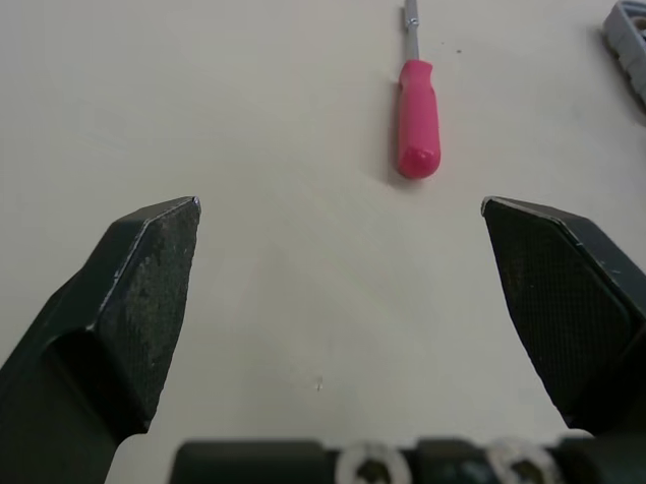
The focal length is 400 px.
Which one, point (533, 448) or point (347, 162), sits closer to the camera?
point (533, 448)

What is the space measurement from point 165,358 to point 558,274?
71 millimetres

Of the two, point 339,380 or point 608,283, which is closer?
point 608,283

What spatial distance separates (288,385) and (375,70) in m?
0.200

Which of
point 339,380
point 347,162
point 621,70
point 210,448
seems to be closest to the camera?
point 210,448

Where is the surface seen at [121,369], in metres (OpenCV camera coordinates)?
(-0.030, 0.019, 0.059)

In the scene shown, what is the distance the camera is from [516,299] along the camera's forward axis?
3.22 inches

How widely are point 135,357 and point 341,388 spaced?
0.088m

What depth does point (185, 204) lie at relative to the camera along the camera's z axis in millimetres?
88

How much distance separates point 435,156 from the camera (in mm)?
197

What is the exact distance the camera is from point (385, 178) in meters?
0.200

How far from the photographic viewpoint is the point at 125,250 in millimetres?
63

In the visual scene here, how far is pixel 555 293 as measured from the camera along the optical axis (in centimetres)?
6.8

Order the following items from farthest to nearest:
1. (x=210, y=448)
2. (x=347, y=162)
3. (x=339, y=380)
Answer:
(x=347, y=162), (x=339, y=380), (x=210, y=448)

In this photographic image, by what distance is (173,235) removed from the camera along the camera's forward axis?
79 millimetres

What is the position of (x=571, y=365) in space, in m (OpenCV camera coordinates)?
(0.041, 0.020, 0.065)

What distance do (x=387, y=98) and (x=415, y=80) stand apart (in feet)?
0.061

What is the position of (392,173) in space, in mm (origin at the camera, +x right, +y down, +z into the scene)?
(35, -35, 203)

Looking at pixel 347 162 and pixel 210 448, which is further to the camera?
pixel 347 162

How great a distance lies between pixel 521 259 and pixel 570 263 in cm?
1.5

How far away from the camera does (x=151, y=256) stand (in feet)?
0.222

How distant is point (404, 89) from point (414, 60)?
3.0cm

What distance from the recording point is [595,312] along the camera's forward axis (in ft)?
0.194
